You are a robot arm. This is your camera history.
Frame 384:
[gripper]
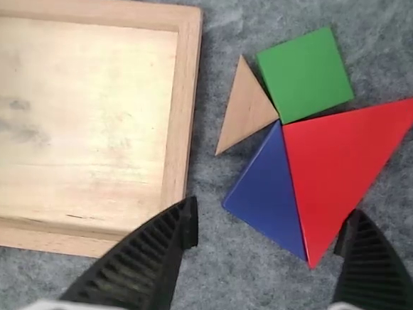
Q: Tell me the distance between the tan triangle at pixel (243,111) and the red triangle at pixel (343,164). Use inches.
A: approx. 2.1in
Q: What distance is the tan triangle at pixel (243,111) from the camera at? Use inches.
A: approx. 5.9in
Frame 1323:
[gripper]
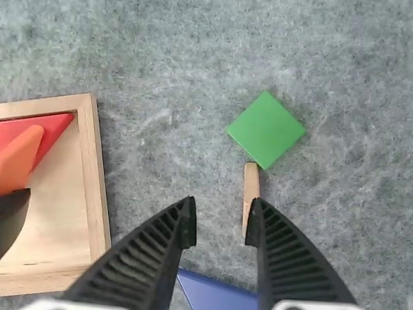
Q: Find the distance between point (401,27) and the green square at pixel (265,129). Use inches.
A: approx. 4.3in
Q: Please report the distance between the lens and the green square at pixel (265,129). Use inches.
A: approx. 7.7in
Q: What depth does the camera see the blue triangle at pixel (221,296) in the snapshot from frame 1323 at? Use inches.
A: approx. 7.7in
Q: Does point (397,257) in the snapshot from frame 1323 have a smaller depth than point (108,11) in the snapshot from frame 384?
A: nope
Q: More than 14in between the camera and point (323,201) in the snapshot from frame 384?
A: nope
